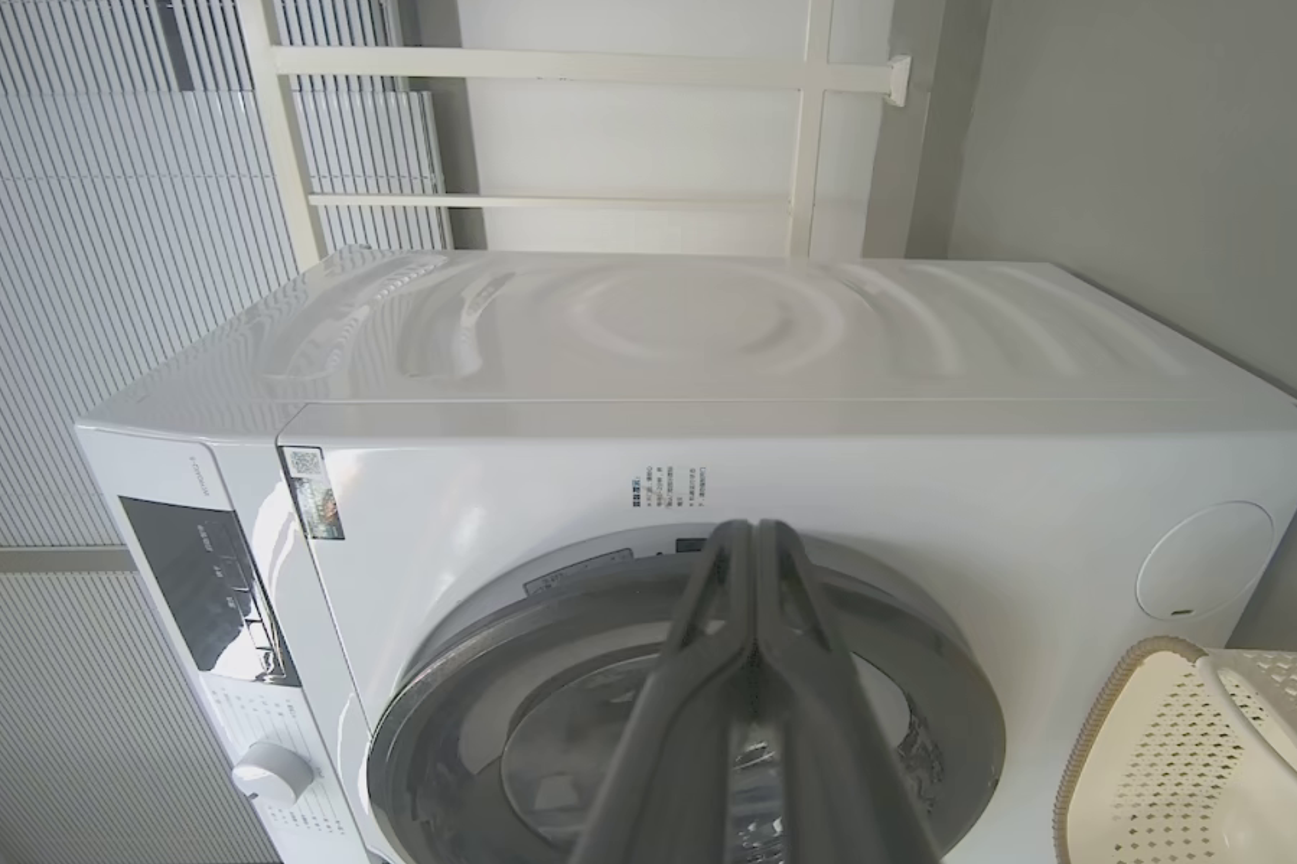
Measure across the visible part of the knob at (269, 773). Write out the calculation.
Physical span: about 5.0 cm
Endpoints: (240, 759), (303, 791)
Span in pixels = sqrt((303 - 240)^2 + (791 - 759)^2) = 71 px
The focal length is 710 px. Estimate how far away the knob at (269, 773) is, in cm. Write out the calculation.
Distance = focal length * physical span / span in pixels = 710 * 5.0 / 71 = 50.0 cm
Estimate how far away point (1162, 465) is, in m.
0.445
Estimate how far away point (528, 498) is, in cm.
43.2
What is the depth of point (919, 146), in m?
1.061
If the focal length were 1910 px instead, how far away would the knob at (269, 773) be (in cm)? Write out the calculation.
Distance = focal length * physical span / span in pixels = 1910 * 5.0 / 71 = 134.5 cm
